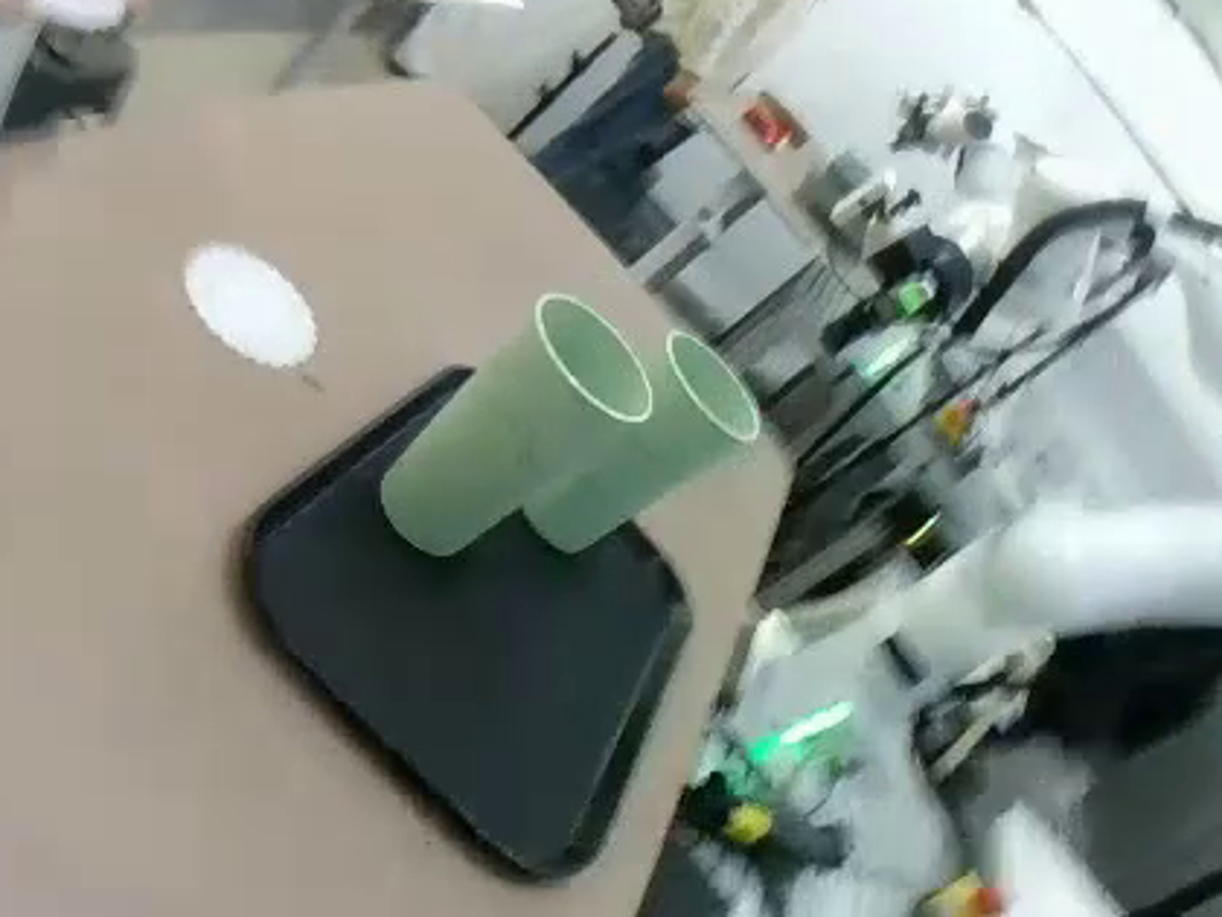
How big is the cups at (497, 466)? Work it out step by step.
Real size ≈ 16.2 cm
Edges: (424, 548), (615, 336)
Size in the image = √((615 − 424)² + (548 − 336)²) = 285 px
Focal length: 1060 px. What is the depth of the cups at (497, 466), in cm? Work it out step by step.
Depth = focal length × real size / size in the image = 1060 × 16.2 / 285 = 60.3 cm
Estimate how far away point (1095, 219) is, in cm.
84.3
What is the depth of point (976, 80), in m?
2.887
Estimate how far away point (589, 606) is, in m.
0.699
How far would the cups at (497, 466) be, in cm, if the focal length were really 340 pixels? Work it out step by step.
Depth = focal length × real size / size in the image = 340 × 16.2 / 285 = 19.3 cm
